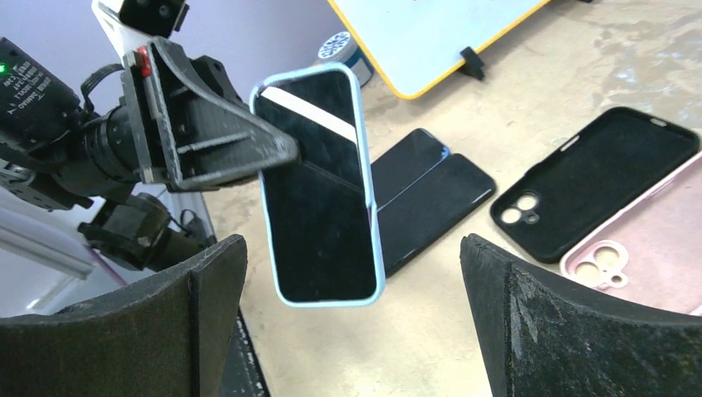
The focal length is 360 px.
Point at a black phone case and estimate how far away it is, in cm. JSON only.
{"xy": [630, 148], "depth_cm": 29.0}
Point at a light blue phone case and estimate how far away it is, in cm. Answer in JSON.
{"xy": [332, 66], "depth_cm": 21.6}
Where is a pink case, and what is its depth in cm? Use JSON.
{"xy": [635, 260], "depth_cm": 24.8}
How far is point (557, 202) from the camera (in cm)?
29.8
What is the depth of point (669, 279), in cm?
23.2
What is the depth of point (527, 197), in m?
0.317
